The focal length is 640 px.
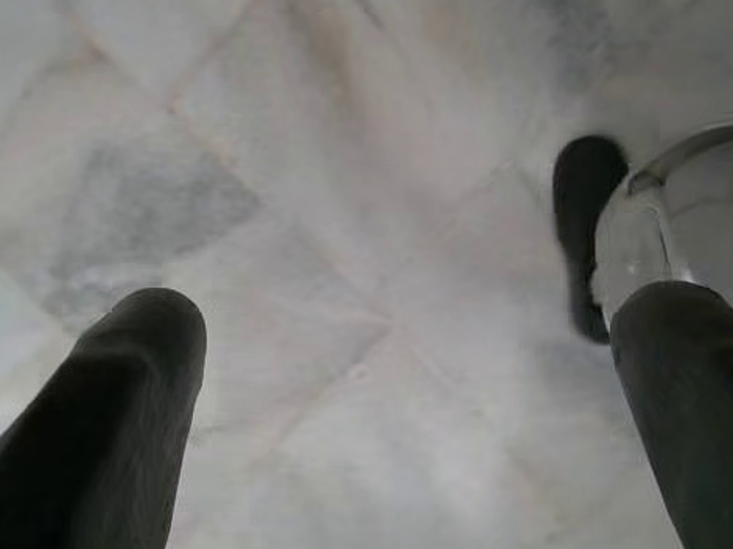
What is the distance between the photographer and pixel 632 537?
61.4 cm

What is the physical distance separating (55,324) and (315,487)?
31.5cm

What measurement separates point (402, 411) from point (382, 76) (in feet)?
1.042

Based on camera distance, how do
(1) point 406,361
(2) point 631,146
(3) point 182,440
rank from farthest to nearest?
(1) point 406,361 → (2) point 631,146 → (3) point 182,440

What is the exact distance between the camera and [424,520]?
0.634 metres

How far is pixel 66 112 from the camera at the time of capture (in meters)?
0.606

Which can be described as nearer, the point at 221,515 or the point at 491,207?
the point at 491,207

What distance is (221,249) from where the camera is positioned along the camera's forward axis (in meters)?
0.612

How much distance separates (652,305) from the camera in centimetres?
9.4

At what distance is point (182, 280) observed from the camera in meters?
0.621

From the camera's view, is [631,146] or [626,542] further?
[626,542]

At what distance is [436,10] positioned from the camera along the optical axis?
21.94 inches

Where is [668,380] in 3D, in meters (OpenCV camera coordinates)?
(0.041, 0.014, 0.085)

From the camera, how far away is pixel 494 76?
1.840 ft

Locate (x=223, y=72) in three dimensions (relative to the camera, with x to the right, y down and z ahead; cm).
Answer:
(-13.2, -18.7, 58.4)

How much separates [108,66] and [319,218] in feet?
0.807

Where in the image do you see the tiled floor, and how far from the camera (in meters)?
(332, 118), 0.581 meters

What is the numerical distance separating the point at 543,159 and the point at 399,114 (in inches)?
5.38
